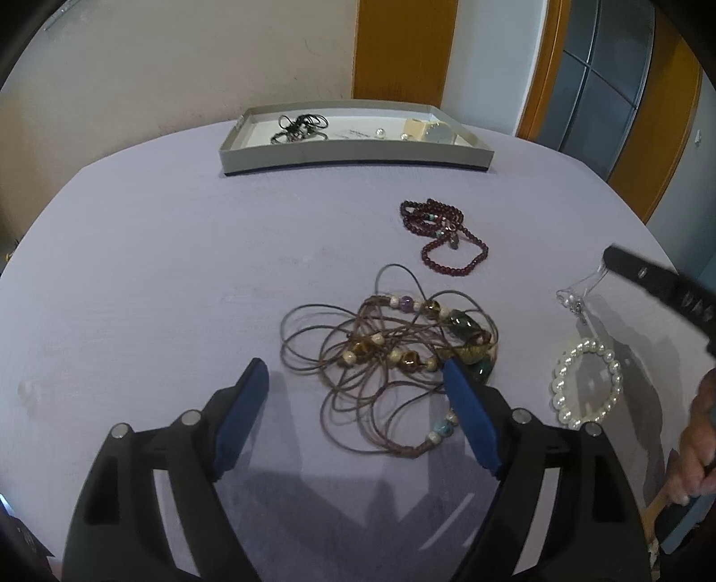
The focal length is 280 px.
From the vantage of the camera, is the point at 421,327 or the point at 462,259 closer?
the point at 421,327

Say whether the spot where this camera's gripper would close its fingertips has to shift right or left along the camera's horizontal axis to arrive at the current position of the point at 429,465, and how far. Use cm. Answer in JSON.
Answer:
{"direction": "right", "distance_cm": 3.1}

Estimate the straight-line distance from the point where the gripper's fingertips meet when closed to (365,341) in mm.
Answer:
12

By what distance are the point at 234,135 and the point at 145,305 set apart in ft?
0.743

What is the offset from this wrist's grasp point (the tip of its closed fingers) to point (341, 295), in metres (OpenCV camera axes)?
(-0.009, -0.033, 0.022)

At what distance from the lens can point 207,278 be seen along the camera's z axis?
0.154m

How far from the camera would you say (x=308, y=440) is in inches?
4.05

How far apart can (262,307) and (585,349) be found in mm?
207

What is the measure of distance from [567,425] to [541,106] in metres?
0.614

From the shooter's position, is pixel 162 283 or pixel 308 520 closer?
pixel 308 520

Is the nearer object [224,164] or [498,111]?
[224,164]

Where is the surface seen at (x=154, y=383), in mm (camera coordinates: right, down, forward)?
(-106, 46, 108)

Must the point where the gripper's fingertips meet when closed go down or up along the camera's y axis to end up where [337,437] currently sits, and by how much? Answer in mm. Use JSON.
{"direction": "down", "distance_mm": 26}

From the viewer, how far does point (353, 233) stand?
0.610 feet

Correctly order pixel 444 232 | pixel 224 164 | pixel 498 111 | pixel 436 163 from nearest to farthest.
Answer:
pixel 444 232
pixel 224 164
pixel 436 163
pixel 498 111

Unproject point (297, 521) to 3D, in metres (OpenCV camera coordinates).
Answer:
(-0.024, 0.091, 0.080)

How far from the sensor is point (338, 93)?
1.270 feet

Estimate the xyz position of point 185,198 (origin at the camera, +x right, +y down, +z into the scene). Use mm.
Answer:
(-161, -88, 209)

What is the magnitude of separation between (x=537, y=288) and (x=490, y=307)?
51 millimetres

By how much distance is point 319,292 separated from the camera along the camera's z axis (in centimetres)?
15.3

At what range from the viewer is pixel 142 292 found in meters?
0.142

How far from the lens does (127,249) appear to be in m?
0.166

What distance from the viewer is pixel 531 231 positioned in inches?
8.38

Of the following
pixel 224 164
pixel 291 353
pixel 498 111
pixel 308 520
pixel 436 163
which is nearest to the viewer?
pixel 308 520

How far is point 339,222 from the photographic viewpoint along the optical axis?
193mm

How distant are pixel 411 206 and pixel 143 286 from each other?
8.31 inches

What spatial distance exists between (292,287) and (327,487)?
10.7cm
